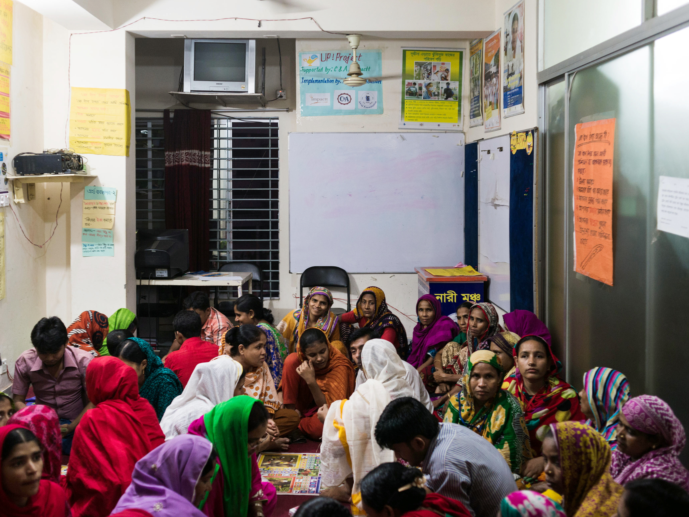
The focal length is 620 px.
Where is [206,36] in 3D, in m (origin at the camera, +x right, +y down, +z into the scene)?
(-1.15, -1.85, 5.15)

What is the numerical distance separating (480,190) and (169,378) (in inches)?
128

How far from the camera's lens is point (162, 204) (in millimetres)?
6316

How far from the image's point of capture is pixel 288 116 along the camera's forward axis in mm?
6084

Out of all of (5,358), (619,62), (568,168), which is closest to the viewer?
(619,62)

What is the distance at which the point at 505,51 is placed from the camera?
468cm

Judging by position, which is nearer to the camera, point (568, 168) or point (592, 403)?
point (592, 403)

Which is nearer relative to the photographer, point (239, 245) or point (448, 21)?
point (448, 21)

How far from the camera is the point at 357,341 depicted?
3.67 meters

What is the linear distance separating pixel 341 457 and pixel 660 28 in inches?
88.8

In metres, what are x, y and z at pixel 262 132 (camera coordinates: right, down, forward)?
(-0.82, -1.26, 6.16)

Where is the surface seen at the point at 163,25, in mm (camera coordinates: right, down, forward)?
(-1428, -1840, 4866)

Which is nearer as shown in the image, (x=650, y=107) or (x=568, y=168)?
(x=650, y=107)

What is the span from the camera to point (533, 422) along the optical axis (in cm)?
285

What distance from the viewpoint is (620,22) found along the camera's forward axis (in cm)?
303

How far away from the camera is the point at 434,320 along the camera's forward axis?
14.6ft

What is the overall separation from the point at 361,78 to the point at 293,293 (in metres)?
2.12

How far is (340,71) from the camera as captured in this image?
18.5 feet

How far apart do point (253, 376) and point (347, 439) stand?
3.20 ft

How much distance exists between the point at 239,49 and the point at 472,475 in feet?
15.0

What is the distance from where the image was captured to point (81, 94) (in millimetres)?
4817

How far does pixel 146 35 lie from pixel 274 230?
211 cm

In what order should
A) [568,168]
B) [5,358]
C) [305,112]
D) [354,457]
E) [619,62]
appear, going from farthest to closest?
[305,112] > [5,358] > [568,168] > [619,62] > [354,457]
